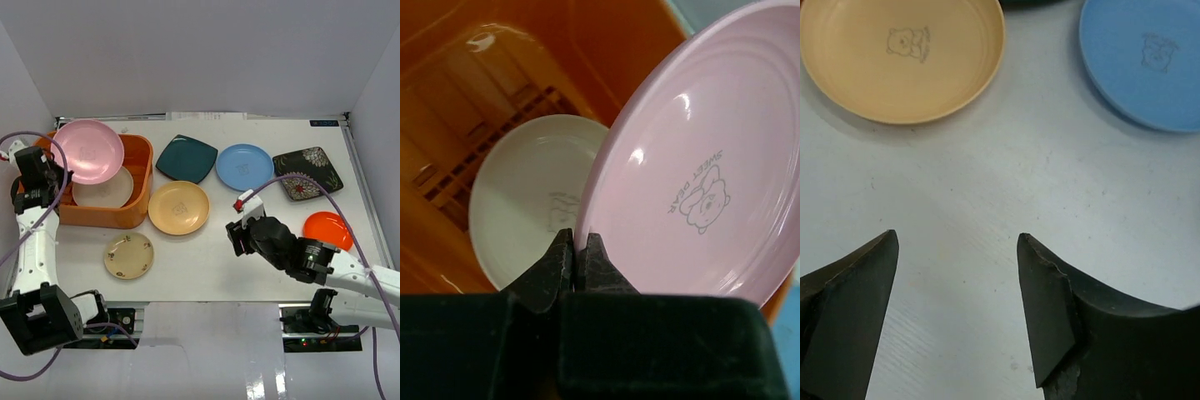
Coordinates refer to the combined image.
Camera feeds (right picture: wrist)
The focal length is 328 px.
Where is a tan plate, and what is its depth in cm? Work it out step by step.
Position in the image: (901, 54)
Edges: (804, 62), (999, 62)
Apparent size = 999 − 804 = 195 px
Physical size ≈ 18.4 cm
Depth = focal length × physical size / apparent size = 328 × 18.4 / 195 = 30.9 cm
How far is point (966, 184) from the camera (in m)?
0.31
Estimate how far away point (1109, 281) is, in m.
0.30
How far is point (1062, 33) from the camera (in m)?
0.35
